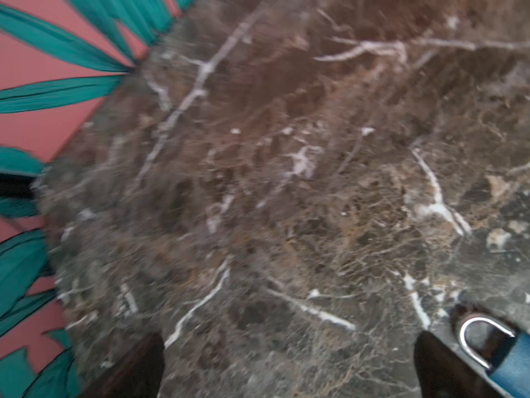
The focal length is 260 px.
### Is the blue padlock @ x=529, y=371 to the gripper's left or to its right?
Right.

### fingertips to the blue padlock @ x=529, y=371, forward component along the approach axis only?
0.038 m.

